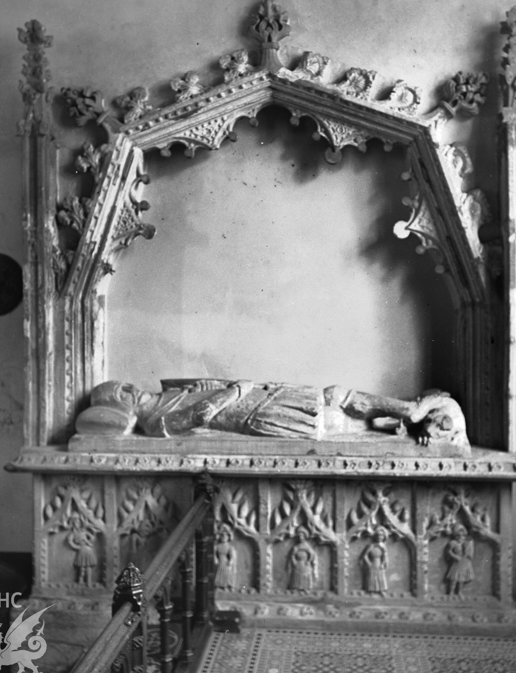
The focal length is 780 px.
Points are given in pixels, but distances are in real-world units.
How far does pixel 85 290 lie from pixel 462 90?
7.77 feet

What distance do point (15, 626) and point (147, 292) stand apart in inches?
77.4

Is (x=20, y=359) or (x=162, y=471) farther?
(x=20, y=359)

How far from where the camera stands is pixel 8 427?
4.82 m

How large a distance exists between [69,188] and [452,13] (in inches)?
93.5

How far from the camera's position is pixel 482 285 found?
4211 mm

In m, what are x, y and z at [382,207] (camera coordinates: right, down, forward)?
(0.72, -0.75, 4.53)

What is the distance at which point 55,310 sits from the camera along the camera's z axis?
447 centimetres

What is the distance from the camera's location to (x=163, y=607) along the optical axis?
293cm

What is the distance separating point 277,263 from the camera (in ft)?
15.2

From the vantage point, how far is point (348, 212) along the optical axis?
14.9 feet

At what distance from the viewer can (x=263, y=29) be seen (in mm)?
4339

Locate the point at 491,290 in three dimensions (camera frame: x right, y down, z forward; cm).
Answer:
(126, -25, 423)

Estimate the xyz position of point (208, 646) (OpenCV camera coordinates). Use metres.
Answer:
(-0.24, 1.50, 3.83)

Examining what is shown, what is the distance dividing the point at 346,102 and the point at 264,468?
2004 mm

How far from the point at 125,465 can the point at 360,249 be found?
1.80m

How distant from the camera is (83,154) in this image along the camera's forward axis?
4.45 m

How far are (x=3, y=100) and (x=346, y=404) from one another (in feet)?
8.88

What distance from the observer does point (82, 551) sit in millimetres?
4261

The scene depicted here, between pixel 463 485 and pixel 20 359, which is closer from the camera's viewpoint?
pixel 463 485
